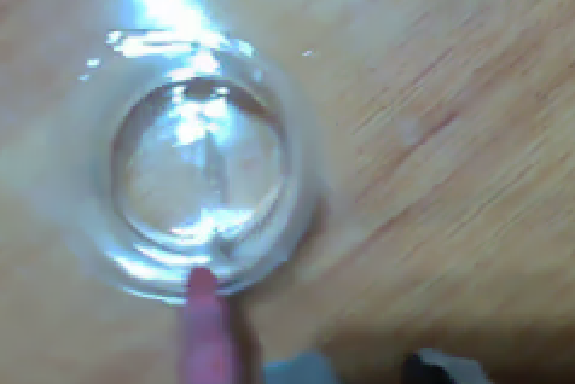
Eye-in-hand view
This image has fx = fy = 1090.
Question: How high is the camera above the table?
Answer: Approximately 39.2 centimeters

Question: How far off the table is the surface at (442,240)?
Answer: Approximately 0.0 centimeters

